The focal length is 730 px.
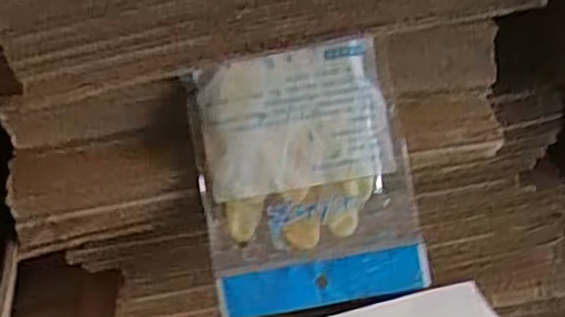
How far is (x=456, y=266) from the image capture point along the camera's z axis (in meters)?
0.54

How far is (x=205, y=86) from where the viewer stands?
0.47 meters

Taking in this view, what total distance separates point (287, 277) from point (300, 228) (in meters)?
0.03

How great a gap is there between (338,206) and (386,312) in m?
0.10

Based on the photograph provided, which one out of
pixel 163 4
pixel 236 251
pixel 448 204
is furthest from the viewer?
pixel 448 204

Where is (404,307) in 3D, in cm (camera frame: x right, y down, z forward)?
(9.0, 11.0, 53.1)

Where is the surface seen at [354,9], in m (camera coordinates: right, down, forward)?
(0.045, -0.093, 0.455)

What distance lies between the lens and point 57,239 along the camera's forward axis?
0.50m

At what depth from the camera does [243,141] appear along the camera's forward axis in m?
0.47

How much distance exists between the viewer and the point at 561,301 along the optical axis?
0.55 meters

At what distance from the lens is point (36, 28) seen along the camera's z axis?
445 millimetres

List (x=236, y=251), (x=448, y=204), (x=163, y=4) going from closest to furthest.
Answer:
(x=163, y=4) → (x=236, y=251) → (x=448, y=204)

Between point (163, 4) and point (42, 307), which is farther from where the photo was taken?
point (42, 307)

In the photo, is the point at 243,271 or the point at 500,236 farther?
the point at 500,236

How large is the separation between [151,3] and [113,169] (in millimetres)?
120

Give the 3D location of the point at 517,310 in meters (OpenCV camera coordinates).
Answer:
(0.180, 0.116, 0.549)

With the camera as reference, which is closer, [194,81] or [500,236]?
[194,81]

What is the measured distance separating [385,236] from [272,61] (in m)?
0.14

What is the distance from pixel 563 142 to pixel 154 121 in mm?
306

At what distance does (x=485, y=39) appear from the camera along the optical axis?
479mm

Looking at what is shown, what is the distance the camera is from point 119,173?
1.616ft

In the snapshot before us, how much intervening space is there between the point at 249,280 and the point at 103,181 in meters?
0.12

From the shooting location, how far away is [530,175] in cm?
54.6
